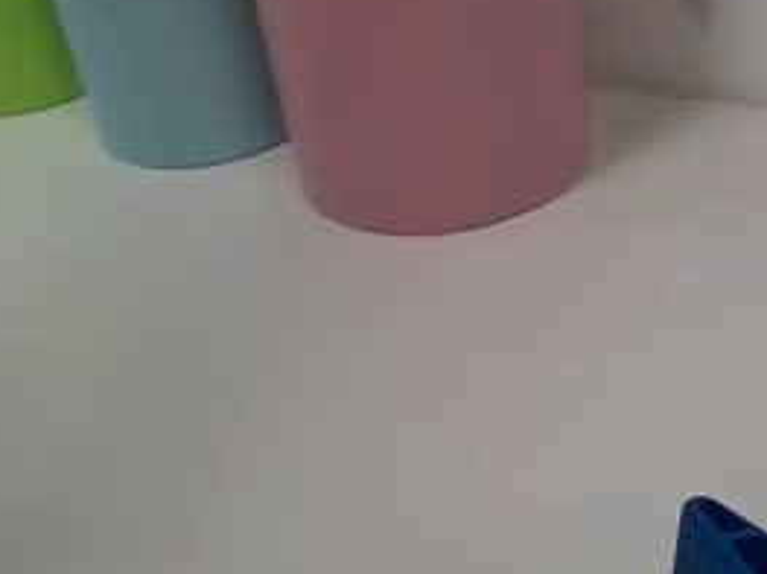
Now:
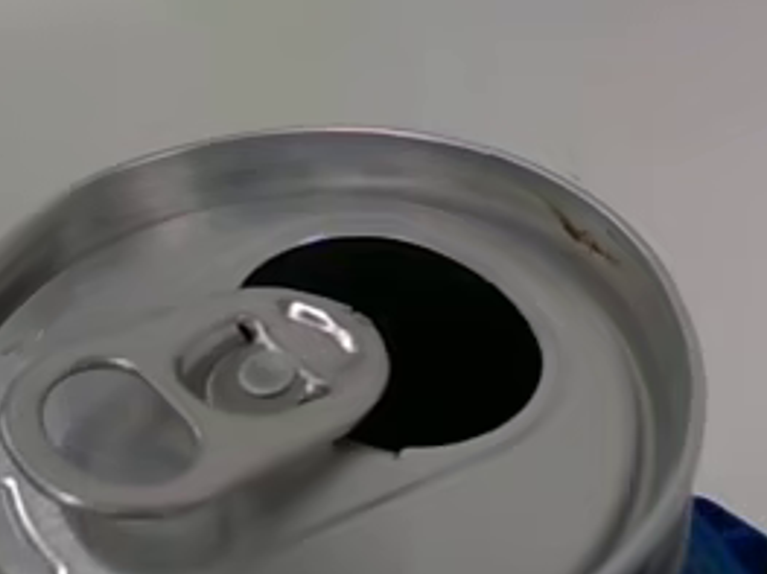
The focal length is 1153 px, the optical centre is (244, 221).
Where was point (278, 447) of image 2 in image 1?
out of view
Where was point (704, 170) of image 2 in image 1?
[268, 532]
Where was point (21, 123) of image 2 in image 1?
out of view
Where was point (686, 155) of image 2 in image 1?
[261, 519]
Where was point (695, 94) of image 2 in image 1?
[278, 462]
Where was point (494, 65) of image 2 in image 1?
[158, 441]
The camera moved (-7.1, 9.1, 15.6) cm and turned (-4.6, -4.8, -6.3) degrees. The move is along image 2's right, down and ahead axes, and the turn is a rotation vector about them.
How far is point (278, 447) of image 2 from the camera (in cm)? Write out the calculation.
Match in image 1: out of view, so can't triangulate
Depth by eye ≈ 6.6 cm
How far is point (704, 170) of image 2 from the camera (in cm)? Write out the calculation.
Match in image 1: (268, 532)
Lens distortion: small
Without the rotation = (268, 532) rotated by (4.6, 4.8, 6.3) degrees = (335, 442)
Parallax in x = 335 − 704 = -369 px
Pixels from centre = 335 − 244 = 91 px
Depth = (focal length × move right − pixels from centre × move ahead) / parallax = (1153 × (-7.1) − 91 × 15.6) / (-369) = (-8186.3 − 1419.6) / (-369) = -9605.9 / (-369) = 26.0 cm
